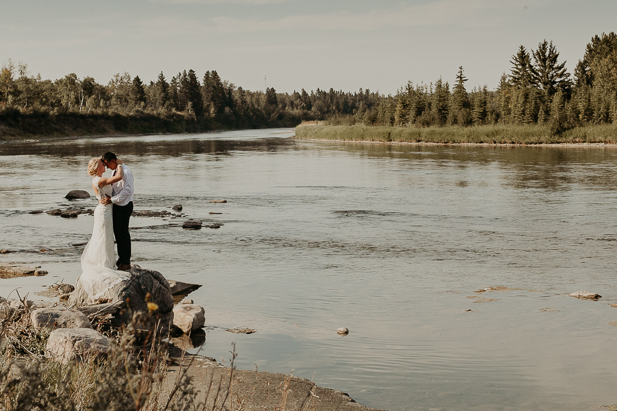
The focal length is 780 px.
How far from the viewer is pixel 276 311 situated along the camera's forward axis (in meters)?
15.2

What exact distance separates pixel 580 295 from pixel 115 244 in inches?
362

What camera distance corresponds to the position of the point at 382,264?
66.0 ft

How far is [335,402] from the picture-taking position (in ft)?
31.8

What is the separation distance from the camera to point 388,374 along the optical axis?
11242 mm

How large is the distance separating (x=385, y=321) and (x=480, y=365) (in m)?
3.06

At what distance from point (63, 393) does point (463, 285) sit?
14.7m

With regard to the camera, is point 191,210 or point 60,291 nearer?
point 60,291

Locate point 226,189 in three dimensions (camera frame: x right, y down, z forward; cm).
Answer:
(-414, -85, 4074)

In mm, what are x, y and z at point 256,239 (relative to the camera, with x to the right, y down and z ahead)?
(-1564, 1033, 24429)

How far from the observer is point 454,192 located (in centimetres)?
3776

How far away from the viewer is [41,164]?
5833cm

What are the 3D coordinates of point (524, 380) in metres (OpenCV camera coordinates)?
(3.00, 2.43, 10.75)

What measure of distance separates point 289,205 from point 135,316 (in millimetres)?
29869

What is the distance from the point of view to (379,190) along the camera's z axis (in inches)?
1560

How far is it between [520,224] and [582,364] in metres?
15.6

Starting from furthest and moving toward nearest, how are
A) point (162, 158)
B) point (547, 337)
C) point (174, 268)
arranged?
point (162, 158), point (174, 268), point (547, 337)

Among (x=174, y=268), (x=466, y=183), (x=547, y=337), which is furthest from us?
(x=466, y=183)

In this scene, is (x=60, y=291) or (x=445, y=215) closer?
(x=60, y=291)

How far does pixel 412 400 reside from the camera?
10123 mm

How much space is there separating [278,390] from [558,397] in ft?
11.9

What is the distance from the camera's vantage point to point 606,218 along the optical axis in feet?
90.0

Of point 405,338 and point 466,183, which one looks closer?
point 405,338
